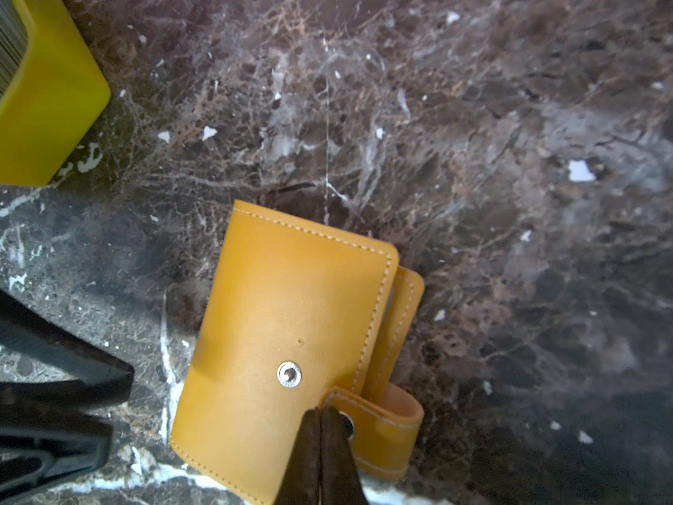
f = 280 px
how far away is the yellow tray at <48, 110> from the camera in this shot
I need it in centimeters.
13.4 cm
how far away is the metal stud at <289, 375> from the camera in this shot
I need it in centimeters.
10.0 cm
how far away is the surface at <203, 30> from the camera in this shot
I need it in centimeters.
14.0 cm
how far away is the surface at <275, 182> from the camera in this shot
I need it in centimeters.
12.6 cm
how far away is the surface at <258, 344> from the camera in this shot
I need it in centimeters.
10.4 cm
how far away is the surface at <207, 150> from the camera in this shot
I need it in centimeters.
13.6 cm
